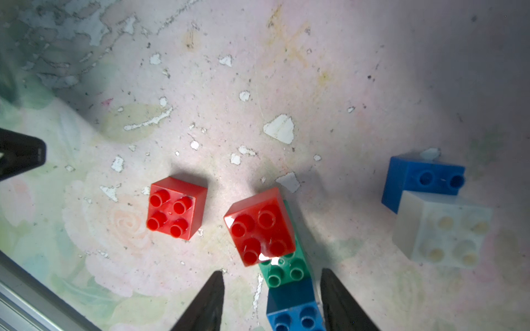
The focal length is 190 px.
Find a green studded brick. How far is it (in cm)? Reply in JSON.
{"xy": [288, 269], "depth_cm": 12.7}
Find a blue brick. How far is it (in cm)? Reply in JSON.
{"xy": [418, 175], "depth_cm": 10.5}
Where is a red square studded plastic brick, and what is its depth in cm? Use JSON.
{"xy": [177, 199], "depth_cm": 12.7}
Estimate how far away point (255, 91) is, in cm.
12.7
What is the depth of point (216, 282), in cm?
8.5
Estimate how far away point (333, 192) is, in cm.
13.5
